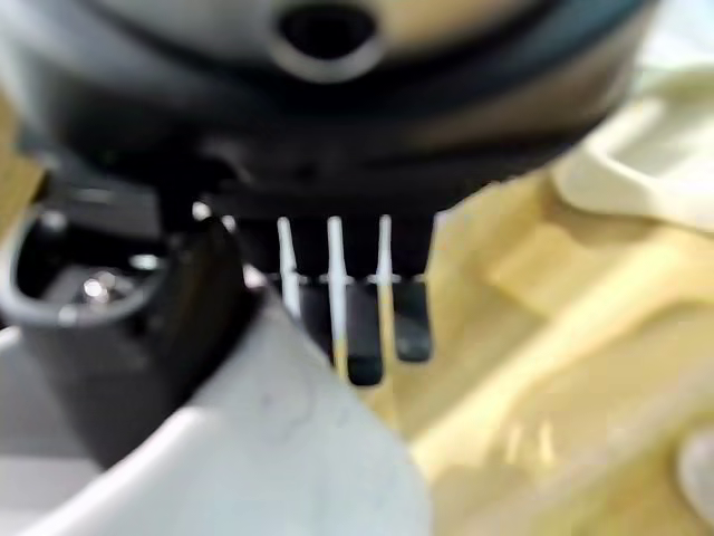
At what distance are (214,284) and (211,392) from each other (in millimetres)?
21

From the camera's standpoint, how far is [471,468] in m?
0.22

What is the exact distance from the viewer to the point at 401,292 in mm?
128

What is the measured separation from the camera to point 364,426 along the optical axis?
8.4 cm

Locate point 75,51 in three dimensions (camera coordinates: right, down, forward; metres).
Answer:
(-0.035, -0.028, 0.041)

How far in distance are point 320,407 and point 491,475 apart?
19.4 centimetres

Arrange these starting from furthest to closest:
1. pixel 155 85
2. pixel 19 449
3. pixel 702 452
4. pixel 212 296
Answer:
1. pixel 702 452
2. pixel 19 449
3. pixel 212 296
4. pixel 155 85

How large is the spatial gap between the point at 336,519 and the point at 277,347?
0.04 m

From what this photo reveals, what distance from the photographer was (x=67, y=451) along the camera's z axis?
0.290 ft

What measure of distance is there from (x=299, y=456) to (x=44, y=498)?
81 millimetres

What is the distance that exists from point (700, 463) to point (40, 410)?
0.843ft

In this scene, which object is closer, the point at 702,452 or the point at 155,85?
the point at 155,85

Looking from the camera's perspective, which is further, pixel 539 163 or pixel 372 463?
pixel 372 463

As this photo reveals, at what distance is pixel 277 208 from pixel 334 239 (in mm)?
48

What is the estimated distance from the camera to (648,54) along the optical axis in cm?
30.0

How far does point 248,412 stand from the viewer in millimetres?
65

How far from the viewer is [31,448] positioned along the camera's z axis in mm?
89

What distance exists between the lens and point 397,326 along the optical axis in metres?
0.12

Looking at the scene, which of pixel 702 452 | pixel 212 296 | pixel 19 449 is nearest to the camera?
pixel 212 296

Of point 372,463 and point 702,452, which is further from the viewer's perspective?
point 702,452

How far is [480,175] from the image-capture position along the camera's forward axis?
0.197 feet

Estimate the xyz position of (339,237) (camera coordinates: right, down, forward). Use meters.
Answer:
(-0.006, -0.015, 0.117)

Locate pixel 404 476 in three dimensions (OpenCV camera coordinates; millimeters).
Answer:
(13, 54, 93)
